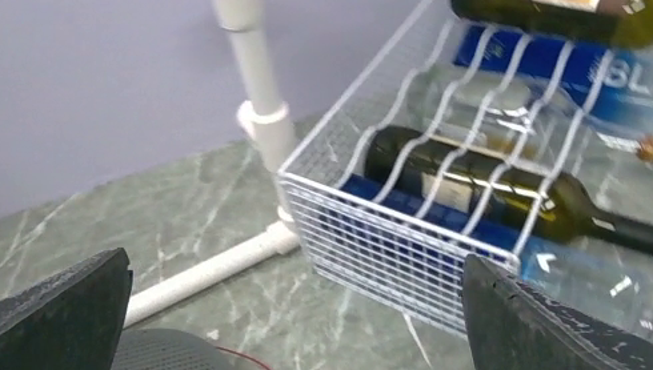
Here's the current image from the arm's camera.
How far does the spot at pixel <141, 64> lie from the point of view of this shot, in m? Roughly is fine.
0.65 m

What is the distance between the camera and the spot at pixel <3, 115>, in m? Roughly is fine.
0.64 m

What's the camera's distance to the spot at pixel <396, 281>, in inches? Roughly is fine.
20 in

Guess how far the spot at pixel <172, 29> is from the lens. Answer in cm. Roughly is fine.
63 cm

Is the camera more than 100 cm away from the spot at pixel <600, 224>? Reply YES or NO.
NO

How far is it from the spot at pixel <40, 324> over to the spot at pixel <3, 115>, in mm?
638 mm

